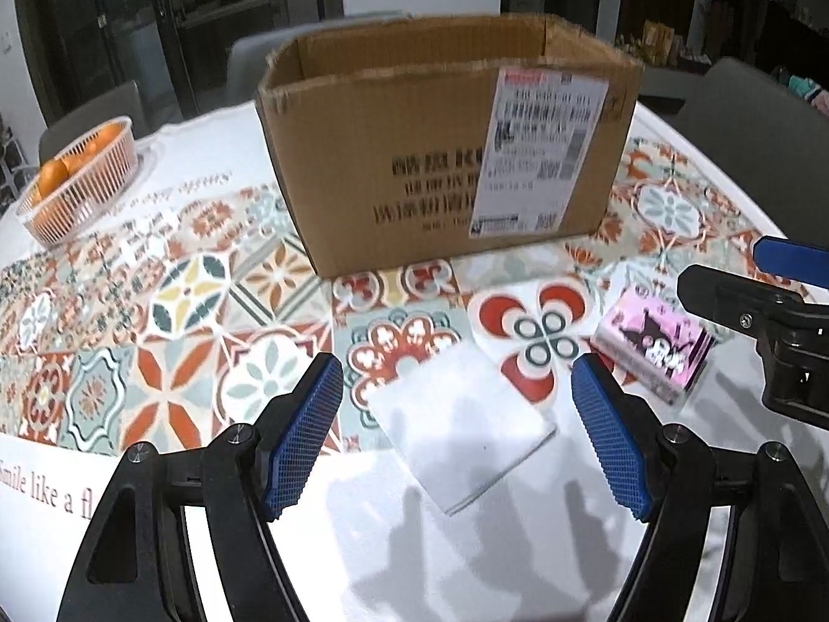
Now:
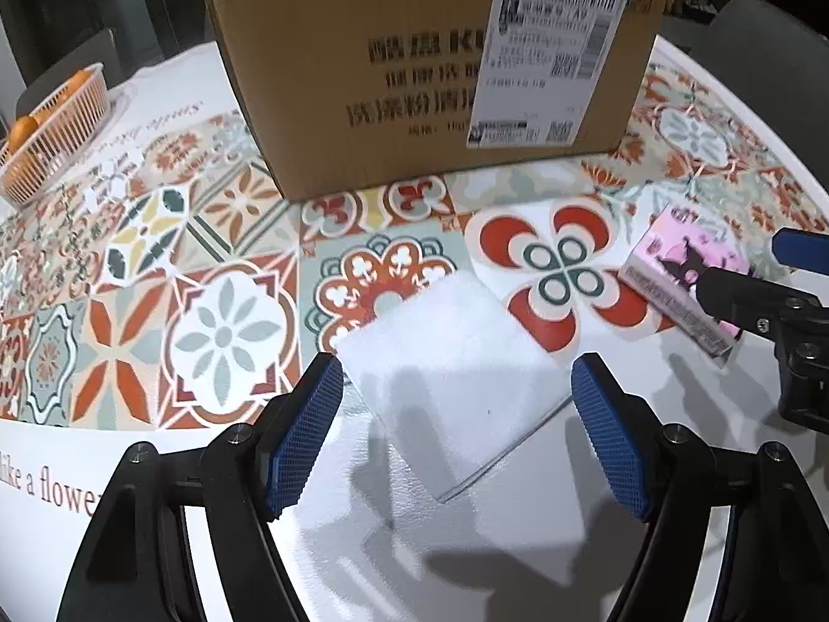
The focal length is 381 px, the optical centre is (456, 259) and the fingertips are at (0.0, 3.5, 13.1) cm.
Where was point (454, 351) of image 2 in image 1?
[458, 401]
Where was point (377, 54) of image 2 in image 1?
[399, 169]
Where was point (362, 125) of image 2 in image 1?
[385, 222]
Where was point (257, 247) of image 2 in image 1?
[296, 315]
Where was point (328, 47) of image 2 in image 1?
[360, 164]
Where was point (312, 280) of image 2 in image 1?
[344, 345]
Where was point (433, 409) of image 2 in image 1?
[442, 444]
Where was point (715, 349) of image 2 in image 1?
[670, 398]
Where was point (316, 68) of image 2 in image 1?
[350, 179]
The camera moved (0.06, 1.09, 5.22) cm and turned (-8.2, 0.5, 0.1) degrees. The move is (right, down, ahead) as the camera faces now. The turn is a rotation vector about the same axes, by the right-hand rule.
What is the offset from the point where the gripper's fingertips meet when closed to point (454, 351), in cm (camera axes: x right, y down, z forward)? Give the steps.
Match in image 1: (458, 401)
Lens distortion: small
Corrected for the turn = (458, 401) rotated by (8.2, -0.5, -0.1) degrees = (455, 342)
Shift in y = 342 - 351 = -9 px, too small to triangulate
Depth ≈ 16.2 cm
Right of the camera = (x - centre x) · depth / focal length = (454 - 456) · 16.2 / 381 = -0.1 cm
Down from the camera = (y - centre y) · depth / focal length = (351 - 259) · 16.2 / 381 = 3.9 cm
From the fingertips = (right, down, depth) - fingertips = (-0.1, 3.9, 16.2) - (0.0, 3.5, 13.1) = (-0.1, 0.4, 3.1) cm
Between the fingers? no
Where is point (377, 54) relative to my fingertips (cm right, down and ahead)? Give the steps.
Match in image 1: (399, 169)
Lens distortion: too large to triangulate
Depth ≈ 15.2 cm
Right of the camera ≈ -3.6 cm
Down from the camera ≈ -9.3 cm
From the fingertips = (right, down, depth) - fingertips = (-3.6, -9.3, 15.2) - (0.0, 3.5, 13.1) = (-3.6, -12.8, 2.1) cm
Between the fingers? no
